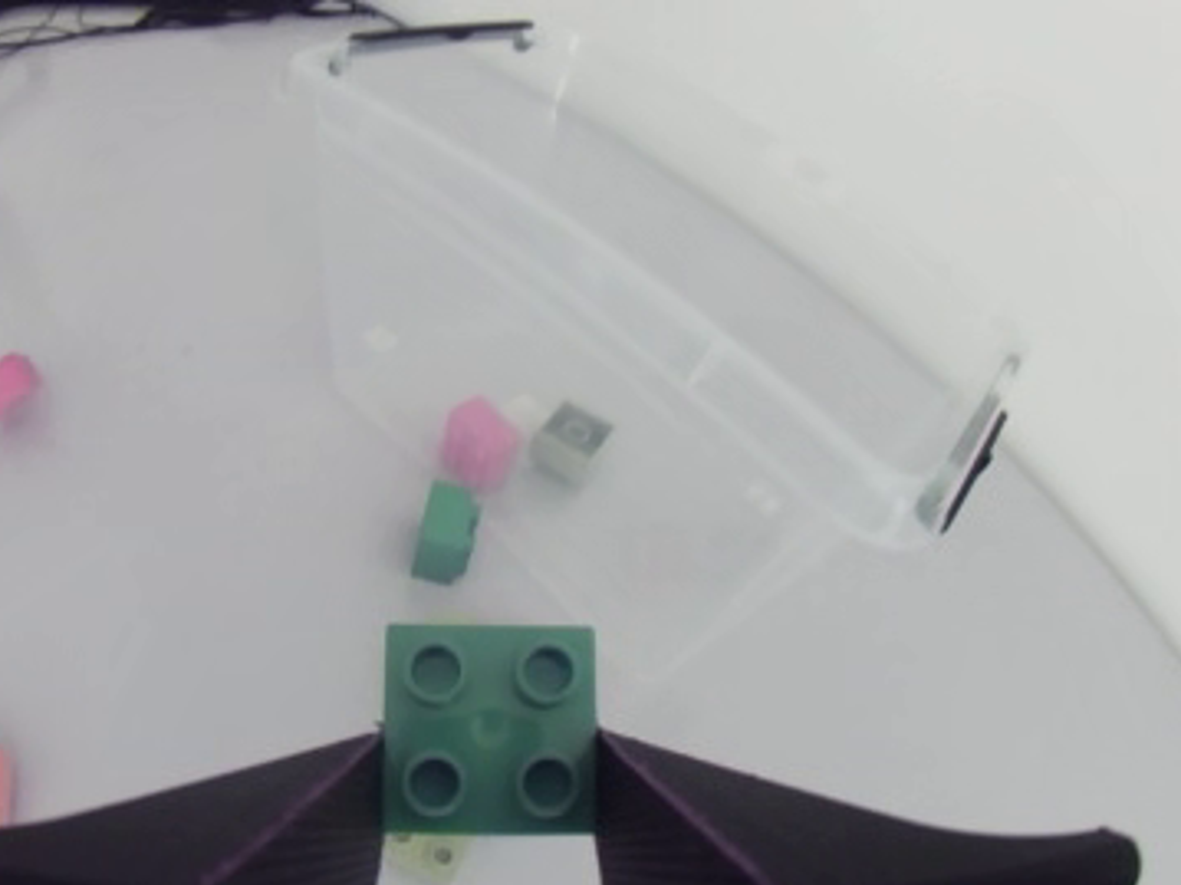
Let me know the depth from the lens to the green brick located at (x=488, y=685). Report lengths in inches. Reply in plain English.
The green brick located at (x=488, y=685) lies at roughly 4.1 inches from the camera.
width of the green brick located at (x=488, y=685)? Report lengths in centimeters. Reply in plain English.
A gripper closing on the green brick located at (x=488, y=685) needs an opening of about 2.9 centimeters.
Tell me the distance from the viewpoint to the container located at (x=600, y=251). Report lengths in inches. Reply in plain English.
The range from the camera to the container located at (x=600, y=251) is 7.4 inches.
